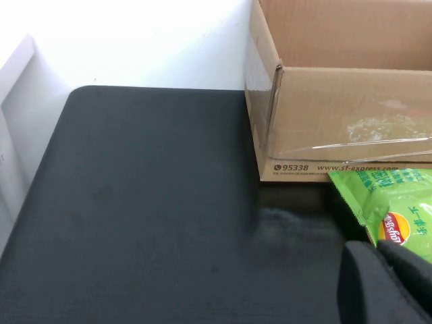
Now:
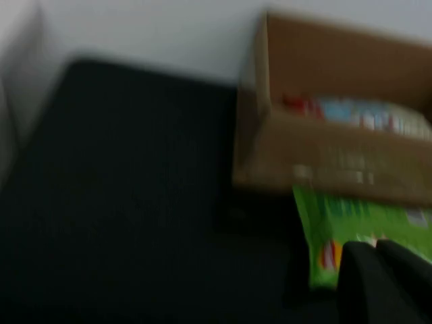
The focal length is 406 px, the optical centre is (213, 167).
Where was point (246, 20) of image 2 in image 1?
[240, 22]
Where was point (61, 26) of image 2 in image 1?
[58, 69]
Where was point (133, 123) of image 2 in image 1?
[144, 142]
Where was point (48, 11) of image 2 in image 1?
[43, 55]
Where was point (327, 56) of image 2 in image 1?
[331, 41]
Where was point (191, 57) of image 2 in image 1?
[192, 75]
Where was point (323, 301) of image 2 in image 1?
hidden
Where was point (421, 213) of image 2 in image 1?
out of view
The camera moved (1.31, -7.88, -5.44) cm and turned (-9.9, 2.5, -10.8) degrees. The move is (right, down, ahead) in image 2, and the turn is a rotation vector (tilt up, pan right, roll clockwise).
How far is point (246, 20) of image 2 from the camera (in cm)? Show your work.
In image 1: (240, 22)
Lens distortion: small
With the camera's turn undone = (240, 22) rotated by (9.9, -2.5, 10.8) degrees = (259, -55)
Disparity in y = -55 − 20 = -75 px
Pixels from centre = -55 − 167 = -222 px
Depth = (focal length × move down − pixels from centre × move ahead) / disparity = (406 × (-7.88) − (-222) × (-5.44)) / (-75) = (-3199.28 − 1207.68) / (-75) = -4406.96 / (-75) = 58.8 cm
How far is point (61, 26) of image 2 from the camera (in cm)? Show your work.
In image 1: (58, 69)
Lens distortion: small
With the camera's turn undone = (58, 69) rotated by (9.9, -2.5, 10.8) degrees = (56, -44)
Disparity in y = -44 − 26 = -70 px
Pixels from centre = -44 − 167 = -211 px
Depth = (focal length × move down − pixels from centre × move ahead) / disparity = (406 × (-7.88) − (-211) × (-5.44)) / (-70) = (-3199.28 − 1147.84) / (-70) = -4347.12 / (-70) = 62.1 cm
